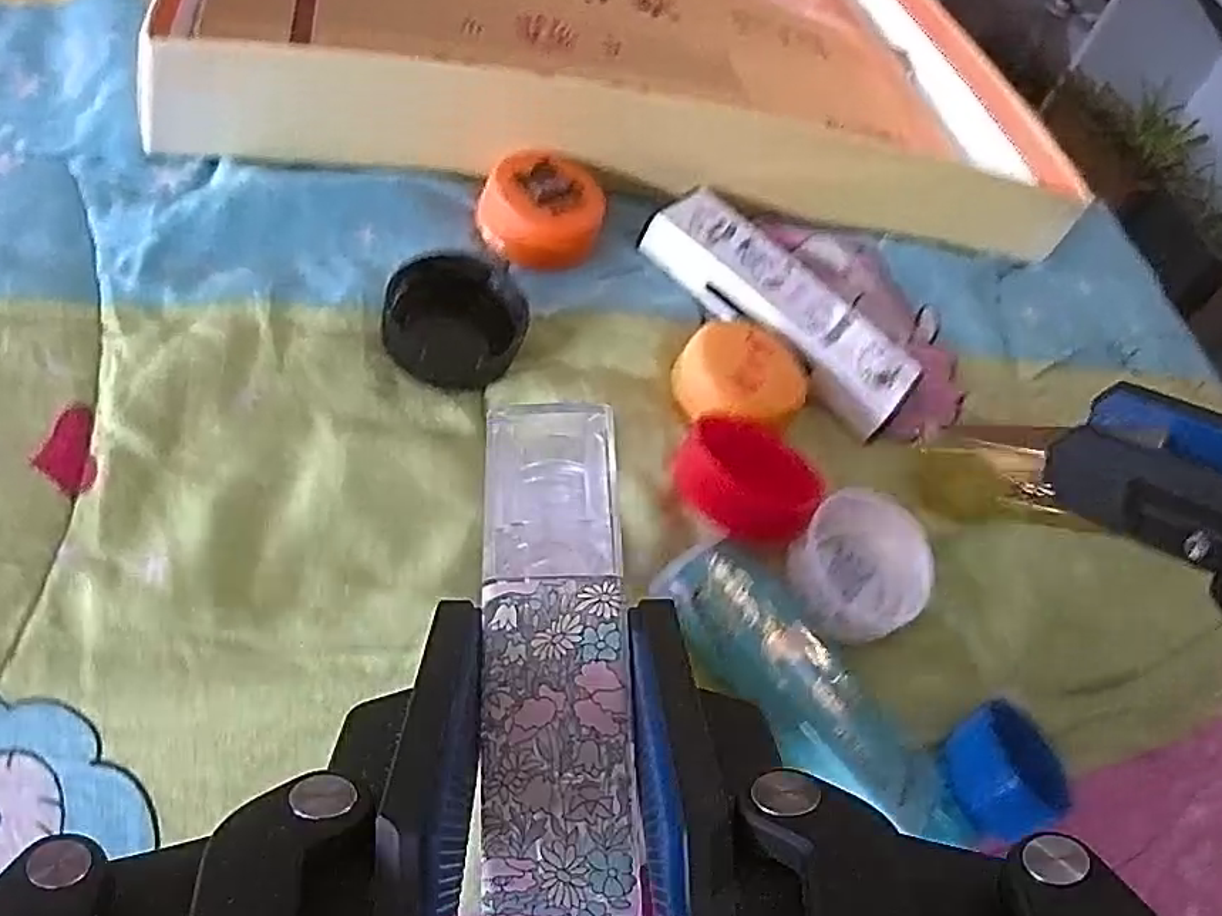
the red cap located at <739, 474> span across - 3 centimetres
3D distance between the white cap located at <865, 556> and the yellow-orange cap located at <542, 209> - 11 centimetres
nearer of the yellow-orange cap located at <542, 209> and the red cap located at <739, 474> - the red cap
